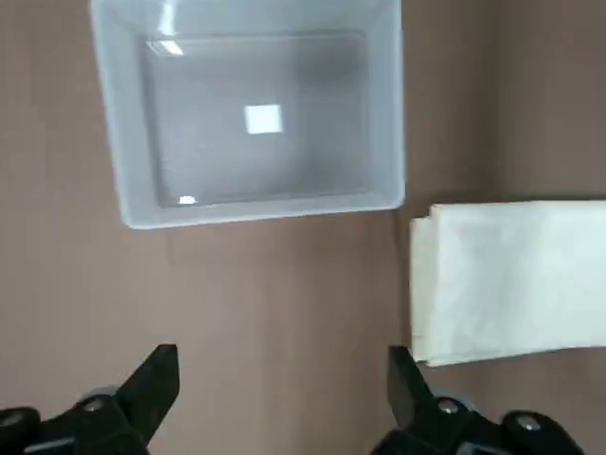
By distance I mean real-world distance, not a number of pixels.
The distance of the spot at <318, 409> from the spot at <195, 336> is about 9.0 inches.
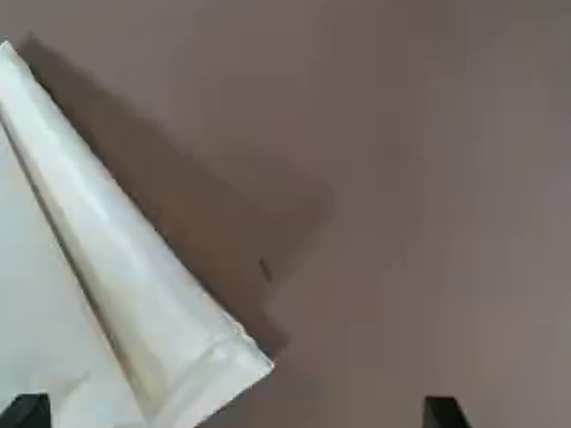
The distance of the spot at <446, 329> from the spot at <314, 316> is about 2.4 inches.
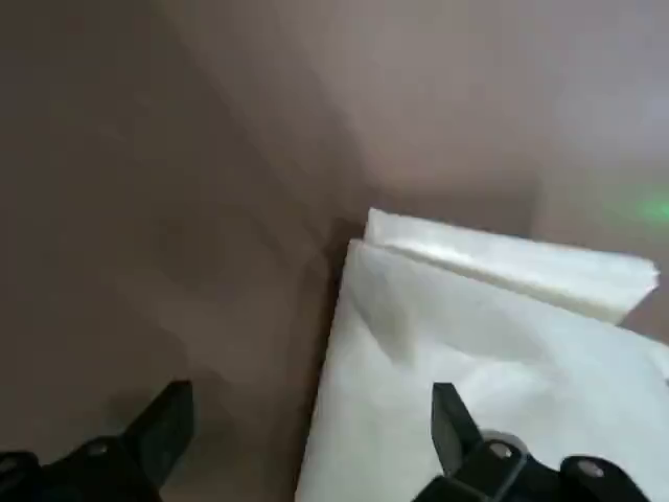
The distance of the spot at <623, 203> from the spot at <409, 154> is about 10.3 inches.
